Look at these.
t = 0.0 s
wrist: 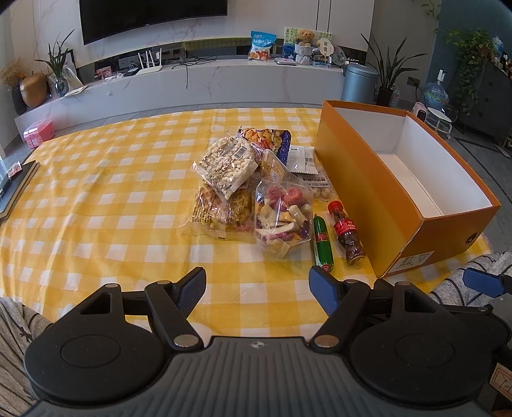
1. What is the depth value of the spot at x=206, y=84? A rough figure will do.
around 1508 mm
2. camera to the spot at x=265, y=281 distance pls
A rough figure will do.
around 271 mm
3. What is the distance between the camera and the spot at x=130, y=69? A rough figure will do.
around 1478 mm
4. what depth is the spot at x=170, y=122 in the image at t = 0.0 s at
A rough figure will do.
around 553 mm
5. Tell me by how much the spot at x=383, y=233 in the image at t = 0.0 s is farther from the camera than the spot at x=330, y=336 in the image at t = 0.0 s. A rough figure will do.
around 195 mm
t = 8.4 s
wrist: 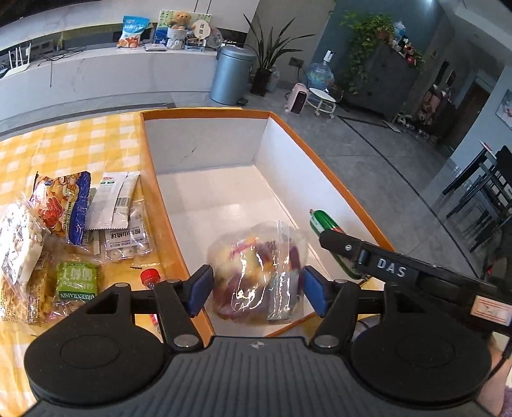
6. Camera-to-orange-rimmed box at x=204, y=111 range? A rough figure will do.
around 305 mm
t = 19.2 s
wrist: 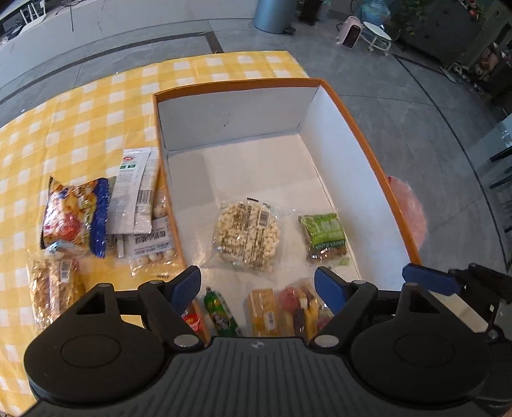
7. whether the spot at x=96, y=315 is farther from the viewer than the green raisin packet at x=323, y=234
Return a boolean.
false
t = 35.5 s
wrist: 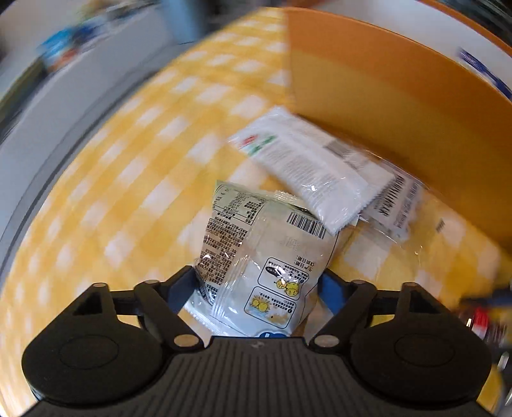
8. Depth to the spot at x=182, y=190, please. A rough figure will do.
around 197 mm
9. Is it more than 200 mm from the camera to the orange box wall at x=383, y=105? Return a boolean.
false
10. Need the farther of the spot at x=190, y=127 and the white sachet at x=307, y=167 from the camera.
the spot at x=190, y=127
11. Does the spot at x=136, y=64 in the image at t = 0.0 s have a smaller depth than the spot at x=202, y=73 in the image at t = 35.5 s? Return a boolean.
false
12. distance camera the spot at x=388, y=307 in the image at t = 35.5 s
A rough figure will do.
around 85 mm
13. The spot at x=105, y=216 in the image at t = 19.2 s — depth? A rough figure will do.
around 212 mm
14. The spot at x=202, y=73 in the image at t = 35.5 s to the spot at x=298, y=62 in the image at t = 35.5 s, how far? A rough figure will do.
around 170 mm
